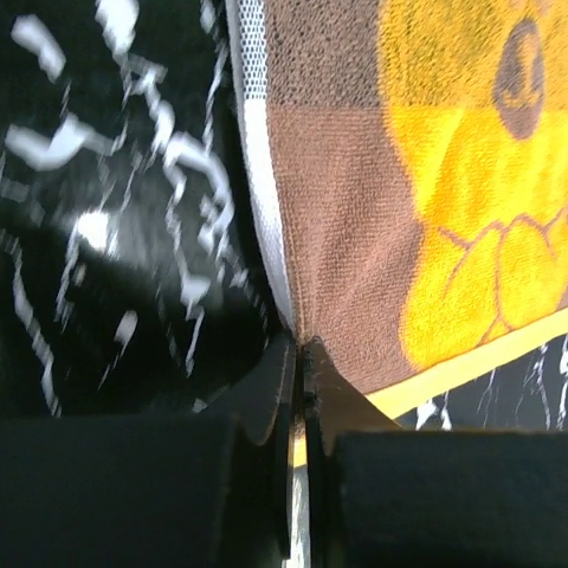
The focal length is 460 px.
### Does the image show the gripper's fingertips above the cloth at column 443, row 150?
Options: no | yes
no

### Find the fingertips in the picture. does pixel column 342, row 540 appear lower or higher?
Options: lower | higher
lower

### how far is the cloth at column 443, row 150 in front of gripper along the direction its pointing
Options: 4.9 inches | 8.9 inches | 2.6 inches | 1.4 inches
2.6 inches

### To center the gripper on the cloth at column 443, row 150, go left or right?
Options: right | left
right

